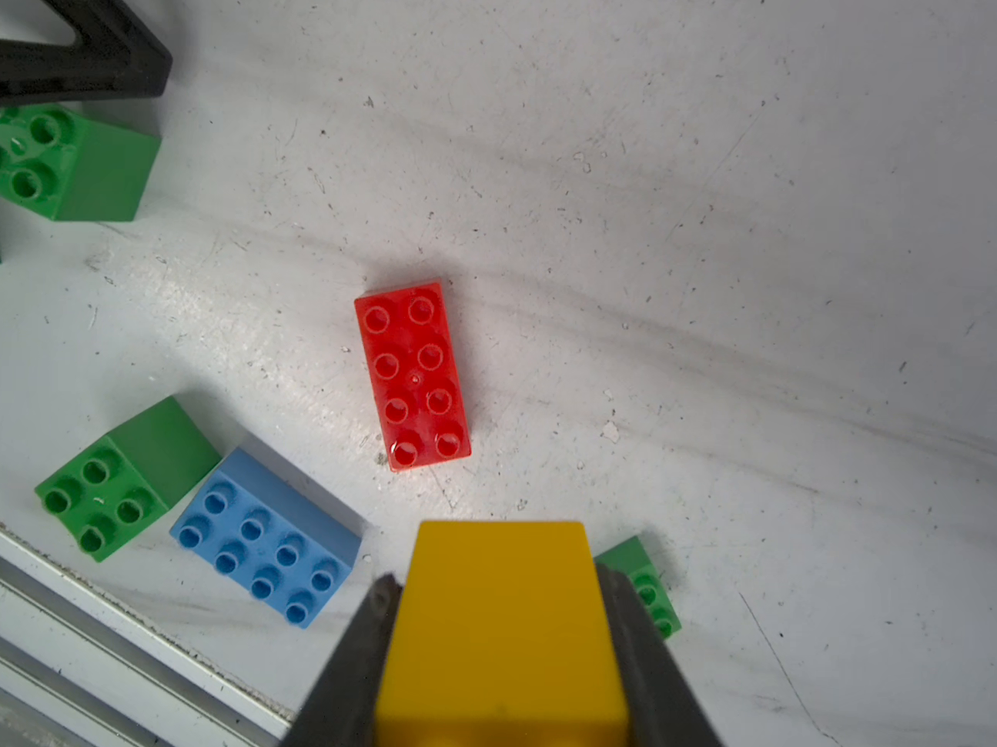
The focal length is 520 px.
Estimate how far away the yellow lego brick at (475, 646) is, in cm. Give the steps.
Actual size ≈ 3.1 cm
Opposite edges: (390, 646), (611, 646)
Apparent size = 611 − 390 = 221 px
Distance from the camera = focal length × actual size / apparent size = 520 × 3.1 / 221 = 7.3 cm
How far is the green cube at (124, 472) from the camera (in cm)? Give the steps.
Actual size ≈ 3.1 cm
Opposite edges: (99, 439), (159, 516)
Apparent size = √((159 − 99)² + (516 − 439)²) = 98 px
Distance from the camera = focal length × actual size / apparent size = 520 × 3.1 / 98 = 16.4 cm
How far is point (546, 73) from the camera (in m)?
0.197
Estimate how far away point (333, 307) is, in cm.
20.5
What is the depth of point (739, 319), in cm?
21.7
